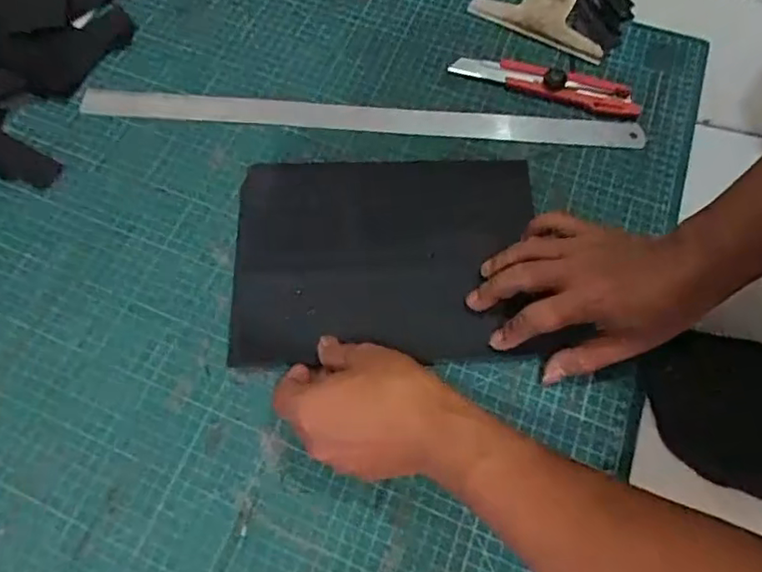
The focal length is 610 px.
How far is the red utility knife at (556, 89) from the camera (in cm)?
58.7
